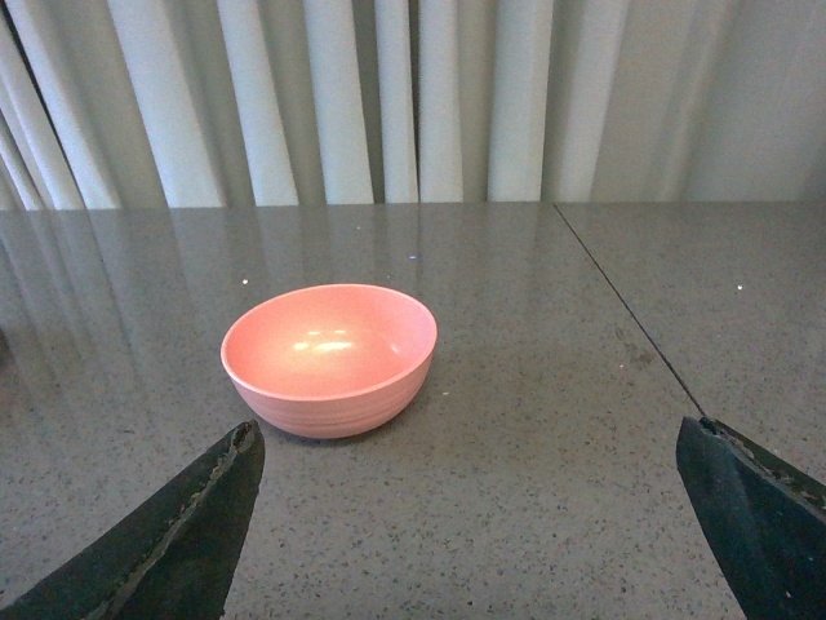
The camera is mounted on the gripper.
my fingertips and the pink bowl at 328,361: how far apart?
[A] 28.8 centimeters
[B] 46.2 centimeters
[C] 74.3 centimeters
[A]
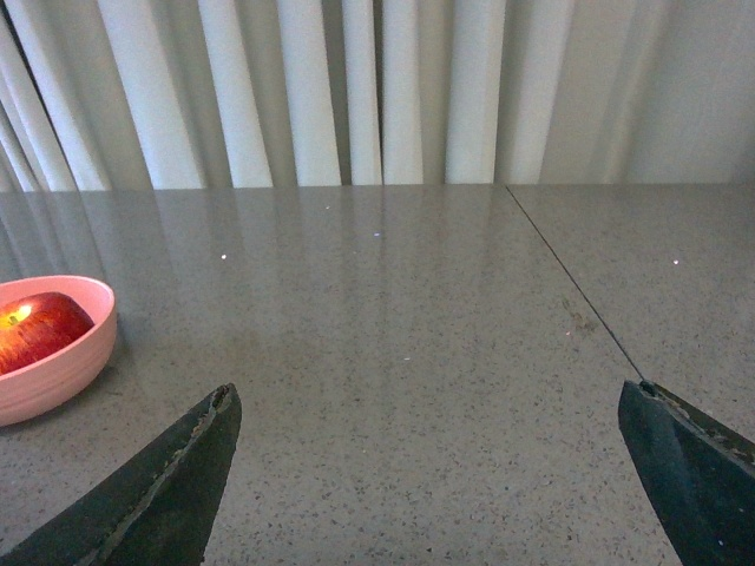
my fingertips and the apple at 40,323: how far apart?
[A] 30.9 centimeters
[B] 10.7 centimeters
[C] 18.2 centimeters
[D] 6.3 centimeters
[A]
